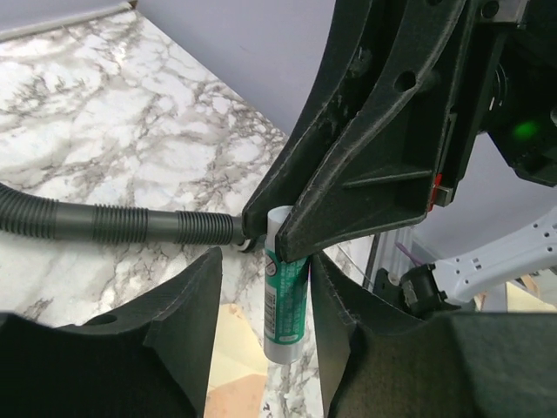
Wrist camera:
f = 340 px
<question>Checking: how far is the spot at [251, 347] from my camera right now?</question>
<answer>Approximately 45.9 cm.</answer>
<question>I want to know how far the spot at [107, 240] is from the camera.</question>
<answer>Approximately 40.9 cm.</answer>
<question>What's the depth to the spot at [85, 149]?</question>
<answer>Approximately 48.8 cm.</answer>
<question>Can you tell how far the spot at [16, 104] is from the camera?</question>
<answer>Approximately 46.8 cm.</answer>
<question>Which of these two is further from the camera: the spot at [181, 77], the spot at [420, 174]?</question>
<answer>The spot at [181, 77].</answer>
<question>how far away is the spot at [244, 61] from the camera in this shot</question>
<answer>Approximately 75.2 cm.</answer>
